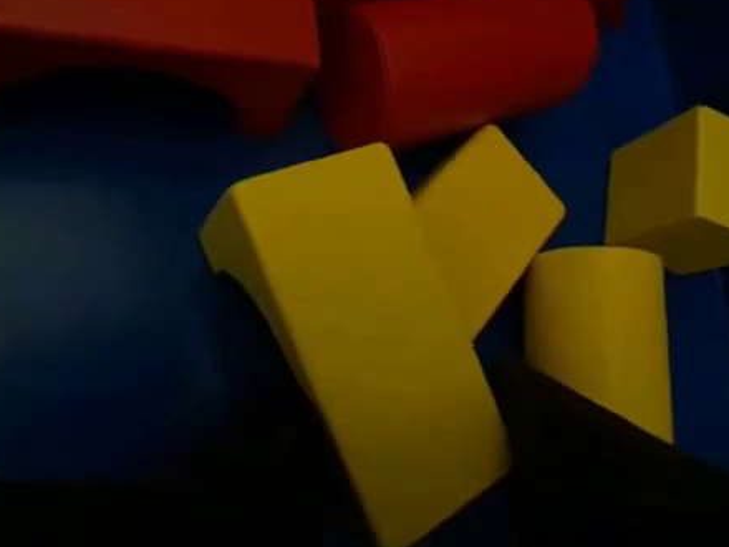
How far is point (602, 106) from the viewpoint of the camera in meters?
0.17

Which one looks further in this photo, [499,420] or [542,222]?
[542,222]

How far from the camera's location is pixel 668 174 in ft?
0.46

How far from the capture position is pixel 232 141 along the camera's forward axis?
115 mm

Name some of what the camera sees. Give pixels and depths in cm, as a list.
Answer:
- yellow cylinder [598, 334]: 11.2 cm
- yellow wedge [350, 322]: 8.5 cm
- yellow cube [696, 184]: 13.2 cm

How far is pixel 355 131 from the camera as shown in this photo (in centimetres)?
11.5

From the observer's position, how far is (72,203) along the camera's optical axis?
0.328ft

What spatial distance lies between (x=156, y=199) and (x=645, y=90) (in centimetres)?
15.8

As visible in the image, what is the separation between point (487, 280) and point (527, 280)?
20 millimetres

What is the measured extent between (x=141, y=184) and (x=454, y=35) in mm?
68

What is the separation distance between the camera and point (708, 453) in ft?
0.52

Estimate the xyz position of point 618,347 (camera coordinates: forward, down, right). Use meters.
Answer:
(0.111, 0.015, 0.052)

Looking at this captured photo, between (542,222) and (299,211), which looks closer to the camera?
(299,211)

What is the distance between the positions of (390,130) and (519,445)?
6.4cm

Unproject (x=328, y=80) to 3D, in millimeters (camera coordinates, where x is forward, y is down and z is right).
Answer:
(117, -42, -8)

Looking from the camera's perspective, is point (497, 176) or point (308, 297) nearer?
point (308, 297)

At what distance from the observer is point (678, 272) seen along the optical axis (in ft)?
0.54

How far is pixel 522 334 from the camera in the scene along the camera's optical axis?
0.14m
